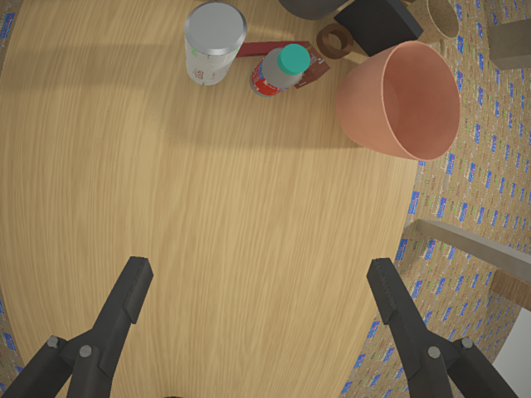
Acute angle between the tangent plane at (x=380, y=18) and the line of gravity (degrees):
0 deg
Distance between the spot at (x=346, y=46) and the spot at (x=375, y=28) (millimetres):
51 mm
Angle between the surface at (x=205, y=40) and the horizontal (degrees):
0 deg
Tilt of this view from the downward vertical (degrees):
19 deg
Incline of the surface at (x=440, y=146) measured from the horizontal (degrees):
89 deg
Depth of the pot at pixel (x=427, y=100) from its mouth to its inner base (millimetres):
118 mm
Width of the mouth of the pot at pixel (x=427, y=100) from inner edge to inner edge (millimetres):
144 mm
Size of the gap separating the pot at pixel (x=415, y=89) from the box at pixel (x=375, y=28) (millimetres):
9 mm
